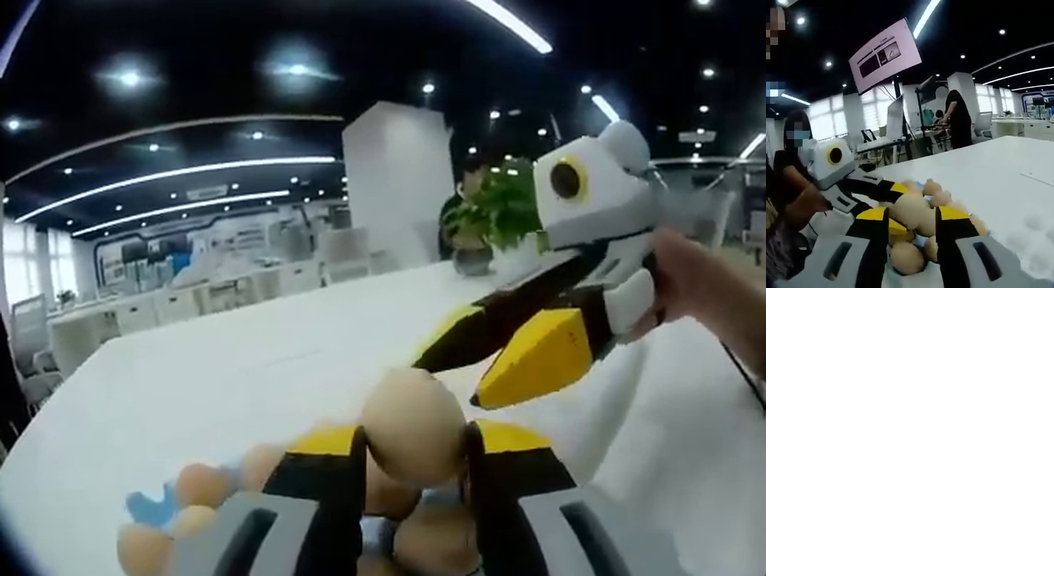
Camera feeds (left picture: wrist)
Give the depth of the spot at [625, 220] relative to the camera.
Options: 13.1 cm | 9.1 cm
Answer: 13.1 cm
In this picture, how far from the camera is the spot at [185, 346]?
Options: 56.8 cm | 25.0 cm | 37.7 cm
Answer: 56.8 cm
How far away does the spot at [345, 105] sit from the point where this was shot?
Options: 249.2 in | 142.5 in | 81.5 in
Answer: 142.5 in
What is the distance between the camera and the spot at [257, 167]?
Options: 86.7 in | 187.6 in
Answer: 187.6 in
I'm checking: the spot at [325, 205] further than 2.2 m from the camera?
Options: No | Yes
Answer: Yes
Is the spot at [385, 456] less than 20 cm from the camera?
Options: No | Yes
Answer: Yes
